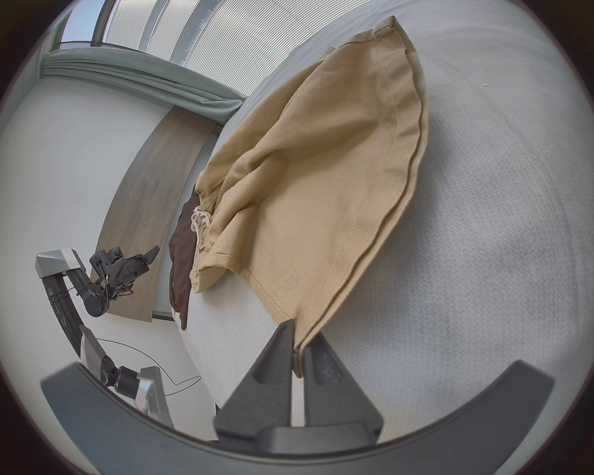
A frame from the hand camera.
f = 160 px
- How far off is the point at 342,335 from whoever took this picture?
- 8 centimetres
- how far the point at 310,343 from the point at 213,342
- 22 centimetres
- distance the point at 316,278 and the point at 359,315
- 3 centimetres
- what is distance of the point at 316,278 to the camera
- 10 centimetres
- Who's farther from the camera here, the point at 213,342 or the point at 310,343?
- The point at 213,342
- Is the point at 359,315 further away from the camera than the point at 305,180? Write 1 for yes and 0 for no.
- 0
